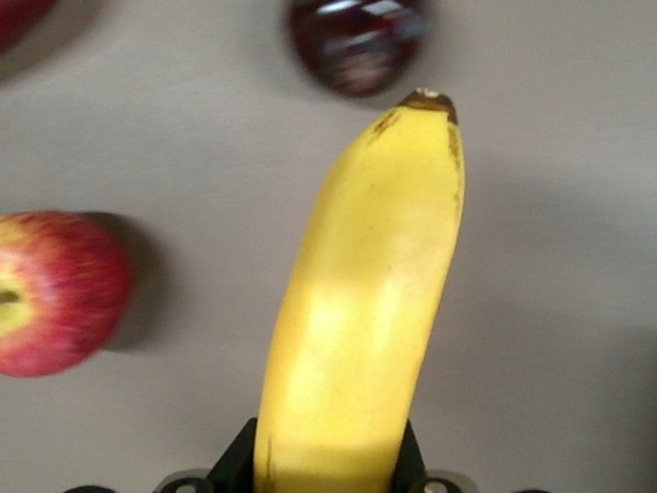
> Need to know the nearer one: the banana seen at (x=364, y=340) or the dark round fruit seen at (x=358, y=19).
The banana
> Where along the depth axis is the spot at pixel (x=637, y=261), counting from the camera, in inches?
10.2 inches
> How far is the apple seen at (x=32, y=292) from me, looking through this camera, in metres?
0.220 metres
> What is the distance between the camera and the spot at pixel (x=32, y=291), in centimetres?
22.0 centimetres
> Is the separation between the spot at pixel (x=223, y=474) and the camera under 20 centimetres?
Yes
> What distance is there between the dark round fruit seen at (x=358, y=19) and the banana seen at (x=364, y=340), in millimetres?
143 millimetres
